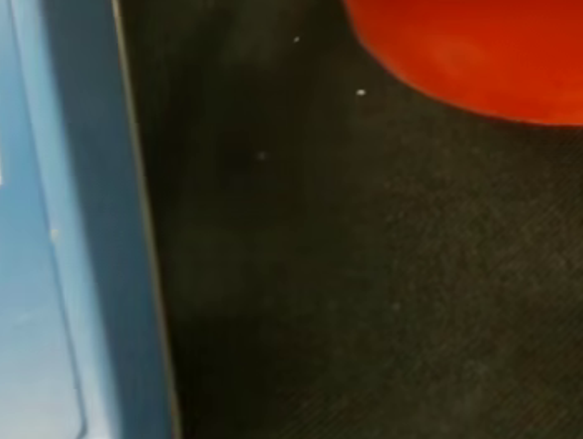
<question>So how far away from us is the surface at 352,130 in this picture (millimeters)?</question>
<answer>Looks like 159 mm.</answer>
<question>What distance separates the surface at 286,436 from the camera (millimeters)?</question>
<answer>The surface at 286,436 sits about 132 mm away.</answer>
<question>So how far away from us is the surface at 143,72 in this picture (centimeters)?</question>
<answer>Close to 18.4 cm.</answer>
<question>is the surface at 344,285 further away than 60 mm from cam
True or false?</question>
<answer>True</answer>
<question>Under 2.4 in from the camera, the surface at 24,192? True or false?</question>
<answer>False</answer>
